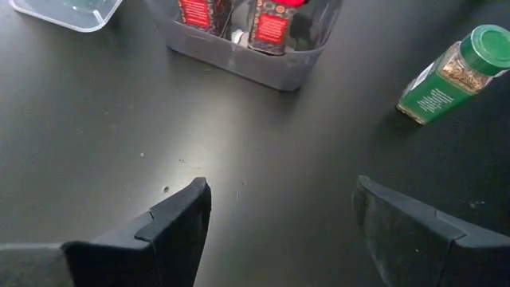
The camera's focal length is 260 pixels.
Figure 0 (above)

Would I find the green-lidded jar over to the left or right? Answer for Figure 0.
Right.
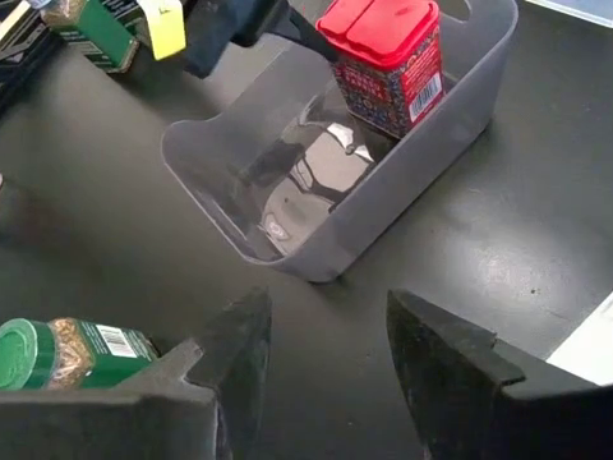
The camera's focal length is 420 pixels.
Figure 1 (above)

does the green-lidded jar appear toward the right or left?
Left.
